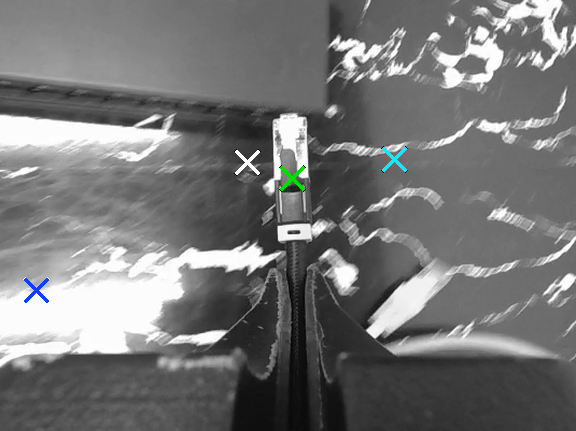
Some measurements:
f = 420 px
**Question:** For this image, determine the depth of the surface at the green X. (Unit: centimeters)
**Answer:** 13.9

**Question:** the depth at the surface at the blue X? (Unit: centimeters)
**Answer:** 17.9

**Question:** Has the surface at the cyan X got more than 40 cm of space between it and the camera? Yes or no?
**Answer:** No

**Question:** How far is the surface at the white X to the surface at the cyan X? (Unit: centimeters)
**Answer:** 7.6

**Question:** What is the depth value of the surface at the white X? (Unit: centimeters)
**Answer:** 20.2

